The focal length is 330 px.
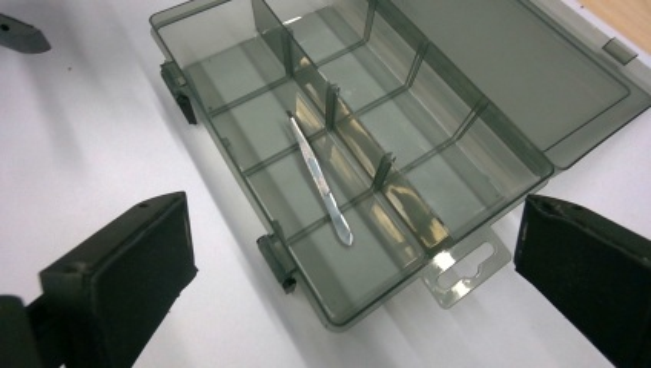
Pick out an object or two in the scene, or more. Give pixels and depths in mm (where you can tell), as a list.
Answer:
- smoky clear plastic organizer box (232, 46)
- slim silver metal tweezers (321, 180): 195 mm

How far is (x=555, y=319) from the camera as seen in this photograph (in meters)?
0.172

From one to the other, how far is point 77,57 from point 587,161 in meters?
0.344

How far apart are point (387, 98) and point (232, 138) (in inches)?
4.08

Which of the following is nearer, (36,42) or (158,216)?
(158,216)

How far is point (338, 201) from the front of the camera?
0.193 meters

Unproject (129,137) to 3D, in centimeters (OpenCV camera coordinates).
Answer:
(-12.1, -2.9, 20.6)

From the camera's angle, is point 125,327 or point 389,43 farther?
point 389,43

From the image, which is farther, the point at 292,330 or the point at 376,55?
the point at 376,55

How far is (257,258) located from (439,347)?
10.3cm

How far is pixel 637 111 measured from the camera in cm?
22.2

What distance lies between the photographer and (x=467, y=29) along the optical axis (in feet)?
0.811

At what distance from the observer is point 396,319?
0.170 meters

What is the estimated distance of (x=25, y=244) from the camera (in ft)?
0.587

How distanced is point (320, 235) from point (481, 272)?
8.2 cm

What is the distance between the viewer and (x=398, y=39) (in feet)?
0.687

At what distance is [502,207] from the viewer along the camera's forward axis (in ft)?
0.496

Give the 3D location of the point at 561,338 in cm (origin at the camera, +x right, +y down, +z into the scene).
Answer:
(12.0, 7.9, 16.9)
